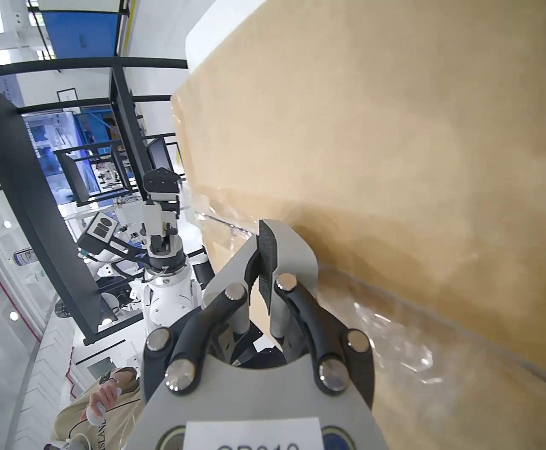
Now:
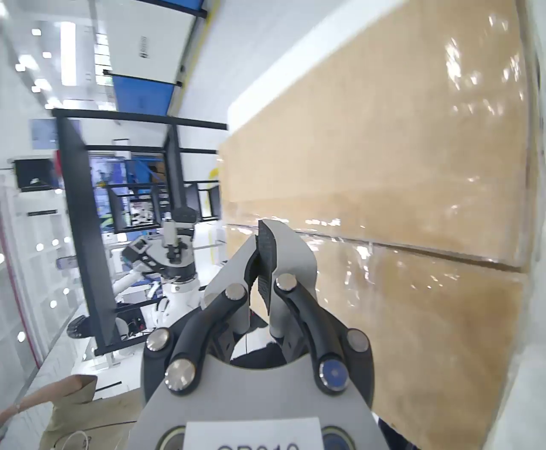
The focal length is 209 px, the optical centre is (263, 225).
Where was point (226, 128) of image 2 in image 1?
[186, 65]
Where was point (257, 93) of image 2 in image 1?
[222, 12]
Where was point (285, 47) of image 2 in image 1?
out of view
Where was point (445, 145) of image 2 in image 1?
out of view
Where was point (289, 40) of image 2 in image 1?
out of view
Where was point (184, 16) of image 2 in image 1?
out of view
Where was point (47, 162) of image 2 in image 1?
out of view
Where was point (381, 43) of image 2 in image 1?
out of view
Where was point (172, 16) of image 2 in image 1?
out of view
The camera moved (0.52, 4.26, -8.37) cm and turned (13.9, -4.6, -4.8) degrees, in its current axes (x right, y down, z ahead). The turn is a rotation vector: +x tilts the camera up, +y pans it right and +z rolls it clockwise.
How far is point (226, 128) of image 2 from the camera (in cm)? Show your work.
Match in image 1: (186, 65)
Lens distortion: too large to triangulate
Depth: about 83.1 cm
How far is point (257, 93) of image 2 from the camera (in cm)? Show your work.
Match in image 1: (222, 12)
Lens distortion: too large to triangulate
Depth: about 51.1 cm
